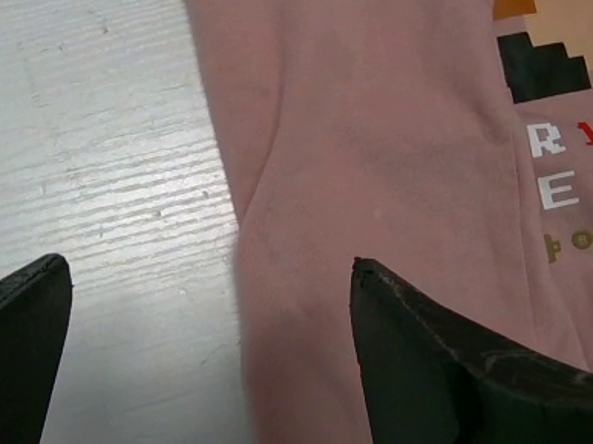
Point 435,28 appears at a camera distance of 23.3 centimeters.
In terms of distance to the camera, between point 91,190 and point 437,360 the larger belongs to point 91,190.
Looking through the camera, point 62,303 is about 13.8 centimeters away.
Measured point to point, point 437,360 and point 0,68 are 19.4 centimeters apart.
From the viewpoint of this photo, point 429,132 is 23.0 centimeters away.
